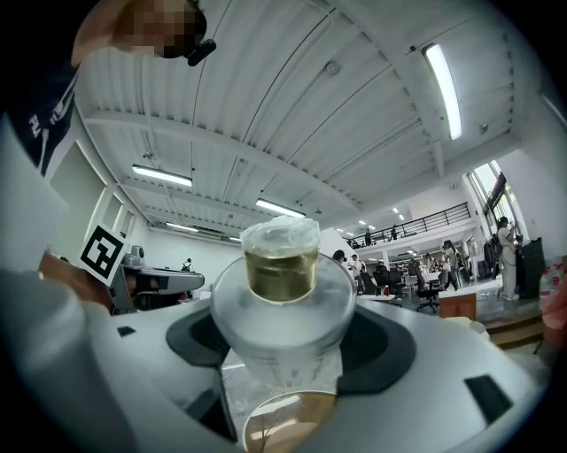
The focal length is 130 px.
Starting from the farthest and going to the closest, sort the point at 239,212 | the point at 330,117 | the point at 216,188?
1. the point at 239,212
2. the point at 216,188
3. the point at 330,117

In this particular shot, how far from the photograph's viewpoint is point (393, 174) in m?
2.009

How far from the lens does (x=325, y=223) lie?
3.911 metres

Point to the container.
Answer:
(282, 297)

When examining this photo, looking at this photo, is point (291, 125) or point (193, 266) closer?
point (291, 125)

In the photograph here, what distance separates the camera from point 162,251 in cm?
422.1

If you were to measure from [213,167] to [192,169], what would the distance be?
444 millimetres

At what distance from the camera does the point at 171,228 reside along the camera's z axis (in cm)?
454.3

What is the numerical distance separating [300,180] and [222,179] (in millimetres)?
1525

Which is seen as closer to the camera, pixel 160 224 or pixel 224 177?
pixel 224 177

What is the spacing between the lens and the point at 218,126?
4.593ft

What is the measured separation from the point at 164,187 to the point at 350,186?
4.246m

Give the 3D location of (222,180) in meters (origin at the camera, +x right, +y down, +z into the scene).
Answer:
(-1.260, -0.944, 2.468)

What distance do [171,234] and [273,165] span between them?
212.50 inches

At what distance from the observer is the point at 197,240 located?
5007 mm

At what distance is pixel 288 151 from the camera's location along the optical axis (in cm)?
183.2

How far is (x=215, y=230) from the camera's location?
4952 mm

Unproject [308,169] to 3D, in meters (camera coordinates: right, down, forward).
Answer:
(0.405, -1.000, 2.160)
